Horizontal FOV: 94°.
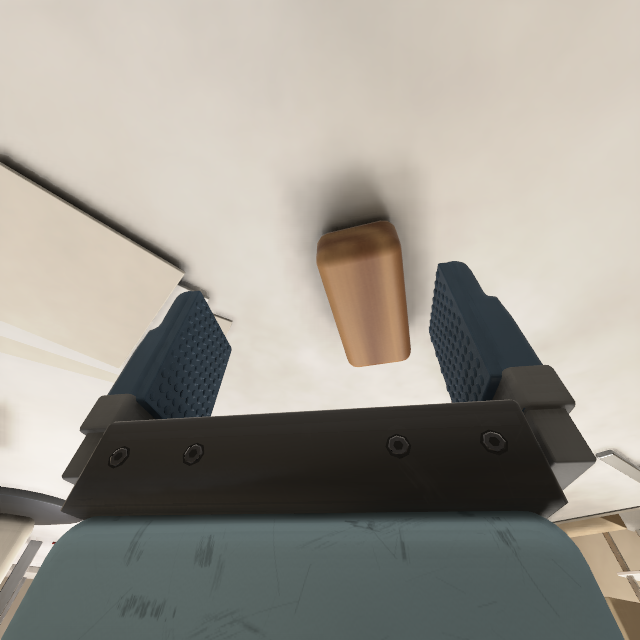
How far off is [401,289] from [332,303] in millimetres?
52

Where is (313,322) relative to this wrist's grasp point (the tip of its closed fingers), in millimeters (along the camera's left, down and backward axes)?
(7, 6, -167)

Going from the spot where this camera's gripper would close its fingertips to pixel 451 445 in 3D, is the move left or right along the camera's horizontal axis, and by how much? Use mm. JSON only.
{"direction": "right", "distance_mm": 25}

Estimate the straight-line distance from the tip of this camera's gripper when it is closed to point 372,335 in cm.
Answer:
12.9

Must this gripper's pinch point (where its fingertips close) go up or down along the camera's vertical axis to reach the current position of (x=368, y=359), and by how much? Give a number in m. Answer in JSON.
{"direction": "down", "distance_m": 0.040}

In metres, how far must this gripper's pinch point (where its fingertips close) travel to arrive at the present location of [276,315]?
0.168

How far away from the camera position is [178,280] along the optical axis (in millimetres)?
256

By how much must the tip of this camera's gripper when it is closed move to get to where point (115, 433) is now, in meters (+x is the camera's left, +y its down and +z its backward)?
(0.049, 0.031, 0.060)

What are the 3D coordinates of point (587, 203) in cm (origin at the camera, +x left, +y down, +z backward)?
(-18.8, -8.2, -21.0)

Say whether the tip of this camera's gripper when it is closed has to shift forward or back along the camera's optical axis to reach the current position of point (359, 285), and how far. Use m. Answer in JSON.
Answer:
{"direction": "forward", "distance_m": 0.085}

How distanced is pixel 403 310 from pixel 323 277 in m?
0.070

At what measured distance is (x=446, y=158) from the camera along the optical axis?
193 millimetres

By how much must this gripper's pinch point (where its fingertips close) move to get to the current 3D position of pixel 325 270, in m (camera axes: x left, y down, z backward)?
(-0.004, -0.031, -0.078)

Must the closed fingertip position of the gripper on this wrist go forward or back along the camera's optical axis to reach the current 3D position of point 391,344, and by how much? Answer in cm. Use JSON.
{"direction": "forward", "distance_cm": 12.7}

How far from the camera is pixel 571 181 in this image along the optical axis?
20.1 cm

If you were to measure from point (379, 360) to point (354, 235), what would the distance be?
0.119 meters

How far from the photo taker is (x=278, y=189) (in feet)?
0.689

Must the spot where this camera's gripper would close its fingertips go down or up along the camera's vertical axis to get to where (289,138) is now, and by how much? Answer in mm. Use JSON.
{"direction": "up", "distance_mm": 110}

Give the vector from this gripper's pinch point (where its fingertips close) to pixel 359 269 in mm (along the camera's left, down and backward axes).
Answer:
(-27, -31, -75)

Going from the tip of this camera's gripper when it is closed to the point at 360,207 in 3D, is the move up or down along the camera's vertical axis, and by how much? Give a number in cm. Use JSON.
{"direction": "up", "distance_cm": 7.8}
